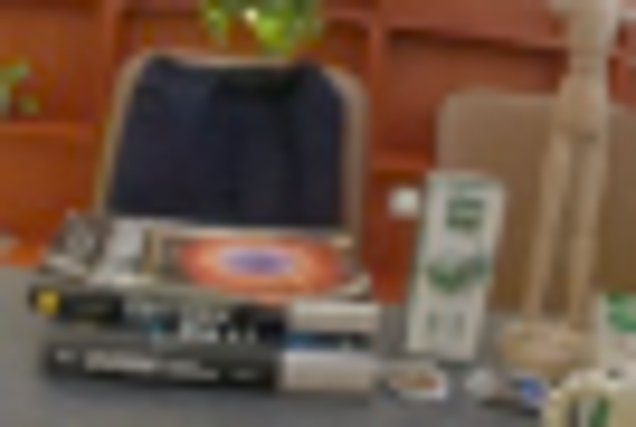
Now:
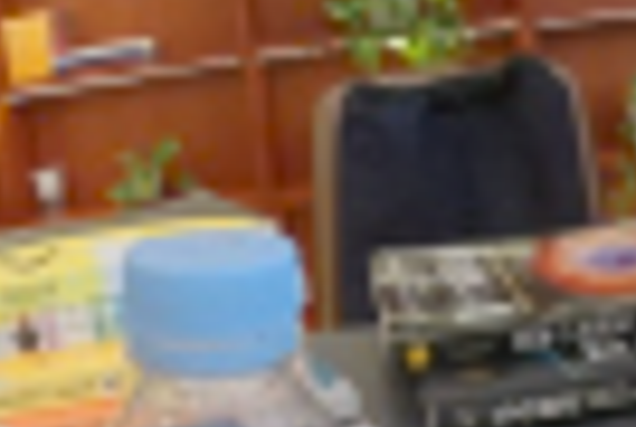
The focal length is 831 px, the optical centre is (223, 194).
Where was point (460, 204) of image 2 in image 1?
[224, 183]
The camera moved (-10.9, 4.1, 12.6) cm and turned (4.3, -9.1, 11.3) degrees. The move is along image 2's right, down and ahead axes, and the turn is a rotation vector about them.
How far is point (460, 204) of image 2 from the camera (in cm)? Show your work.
In image 1: (224, 183)
Lens distortion: too large to triangulate
Depth ≈ 102.0 cm
